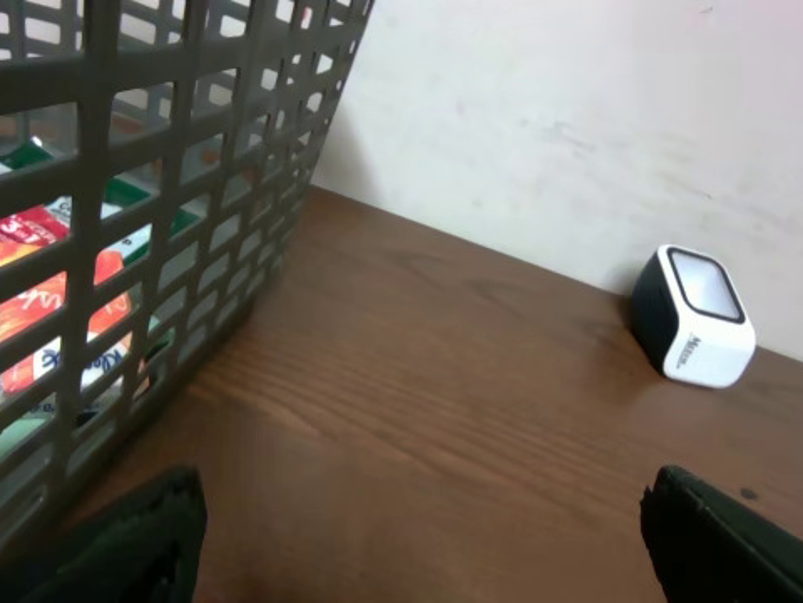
Prompt: closest to cam between the red packet near (39, 225) and the scanner near (693, 319)?
Response: the red packet

Prompt: For my lab report, what is the width of the scanner near (693, 319), in millimeters?
Response: 124 mm

Prompt: Could you tell me how far apart the scanner near (693, 319) and the red packet near (39, 225) really are, in millimeters?
Response: 496 mm

